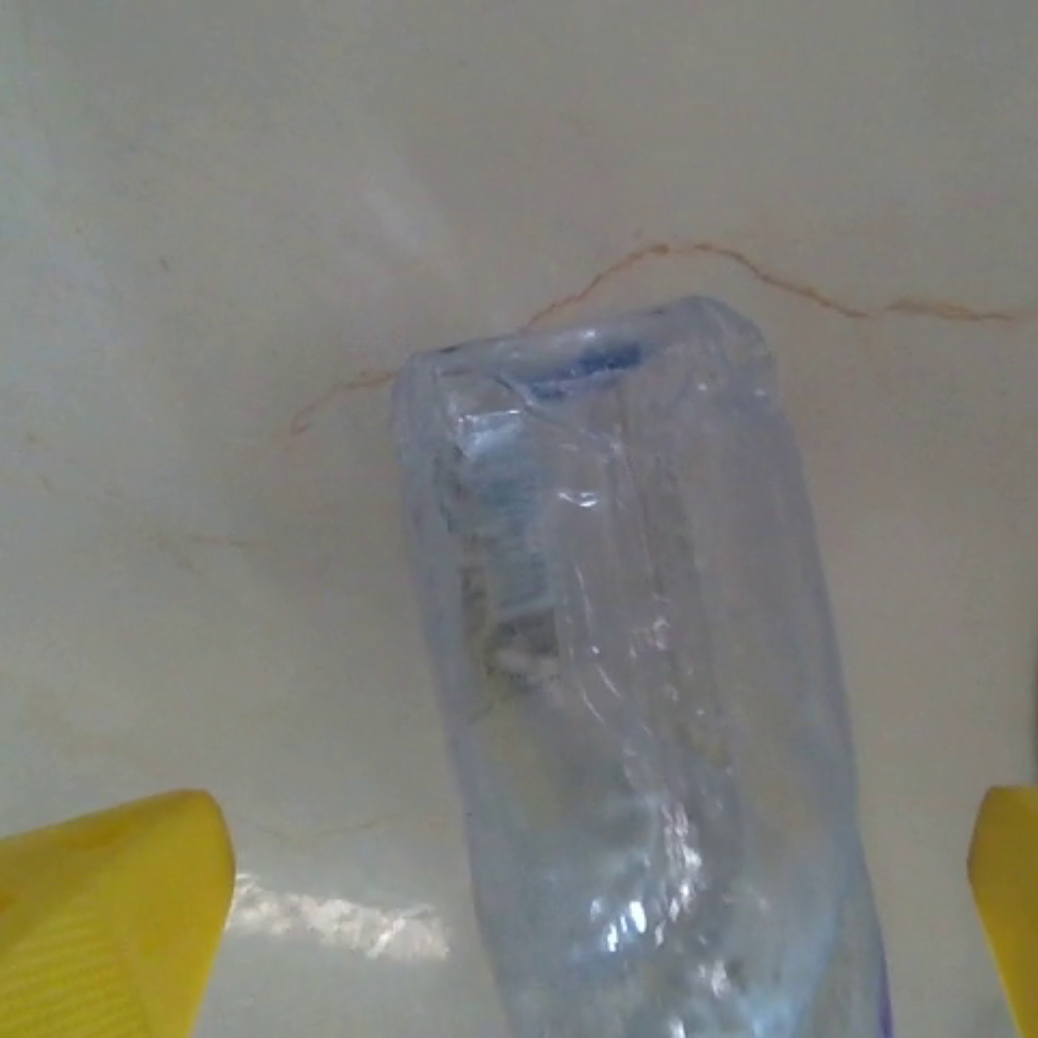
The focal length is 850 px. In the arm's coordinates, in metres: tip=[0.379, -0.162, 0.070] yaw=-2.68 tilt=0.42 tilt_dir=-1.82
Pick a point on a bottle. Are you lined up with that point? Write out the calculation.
Bottle: at (673, 870)
Going straight down, the gripper lands at: (514, 693)
Error right in the image ≈ 0.009 m
Error up in the image ≈ -0.005 m
Image right, in the arm's axes = (cos(yaw), sin(yaw)) = (cos(-2.68), sin(-2.68)) = (-0.895, -0.445)
Image up, in the arm's axes = (-sin(yaw), cos(yaw)) = (0.445, -0.895)
Move = error right × image right + error up × image up = 0.009 × (-0.895, -0.445) + (-0.005) × (0.445, -0.895) = (-0.010, 0.000) m
Goal = tip + move = (0.379, -0.162) + (-0.010, 0.000) = (0.369, -0.162) m
Distance to move = √((-0.010)² + 0.000²) = 0.010 m
Lined up (within 0.02 m)? 0.010 < 0.02, so yes
